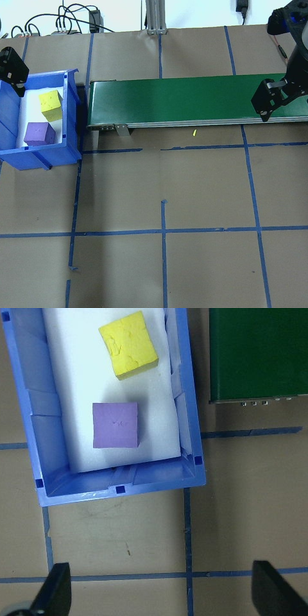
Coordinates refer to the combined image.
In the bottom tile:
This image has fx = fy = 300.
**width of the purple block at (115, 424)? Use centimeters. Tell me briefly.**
The purple block at (115, 424) measures 5.8 centimeters across.

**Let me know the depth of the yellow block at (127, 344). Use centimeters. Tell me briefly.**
Measured from the camera, the yellow block at (127, 344) is 37.8 centimeters away.

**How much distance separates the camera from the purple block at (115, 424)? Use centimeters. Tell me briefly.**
Looking through the camera, the purple block at (115, 424) is about 38.6 centimeters away.

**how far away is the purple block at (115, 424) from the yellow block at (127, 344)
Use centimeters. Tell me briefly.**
Going straight from the yellow block at (127, 344) to the purple block at (115, 424) covers 10.2 centimeters.

